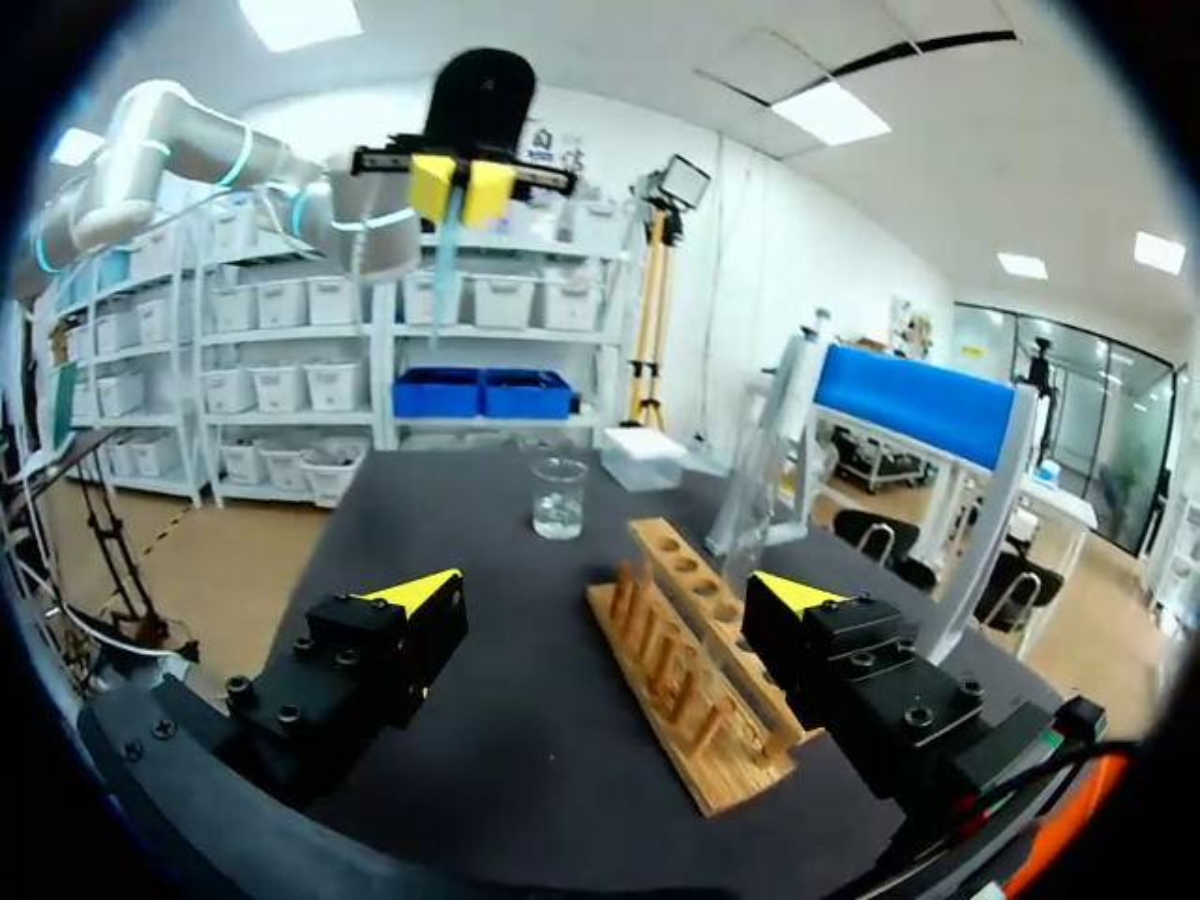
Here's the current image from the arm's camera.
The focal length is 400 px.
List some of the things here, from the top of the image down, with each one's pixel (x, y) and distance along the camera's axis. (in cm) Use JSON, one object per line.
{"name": "white storage bin", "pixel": [419, 287], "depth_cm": 148.5}
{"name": "white storage bin", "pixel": [332, 300], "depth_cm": 144.4}
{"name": "white storage bin", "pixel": [499, 302], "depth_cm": 162.5}
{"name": "yellow tripod", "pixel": [655, 304], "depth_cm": 229.7}
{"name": "white storage bin", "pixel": [569, 304], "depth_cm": 173.8}
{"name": "white storage bin", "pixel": [332, 387], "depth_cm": 155.6}
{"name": "white storage bin", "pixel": [278, 389], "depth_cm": 142.9}
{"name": "blue storage bin", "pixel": [420, 392], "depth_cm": 165.6}
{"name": "blue storage bin", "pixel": [518, 394], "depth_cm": 178.0}
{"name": "white storage bin", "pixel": [284, 465], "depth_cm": 150.6}
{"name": "white storage bin", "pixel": [329, 475], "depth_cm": 149.1}
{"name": "wooden test tube rack", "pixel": [692, 565], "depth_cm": 29.4}

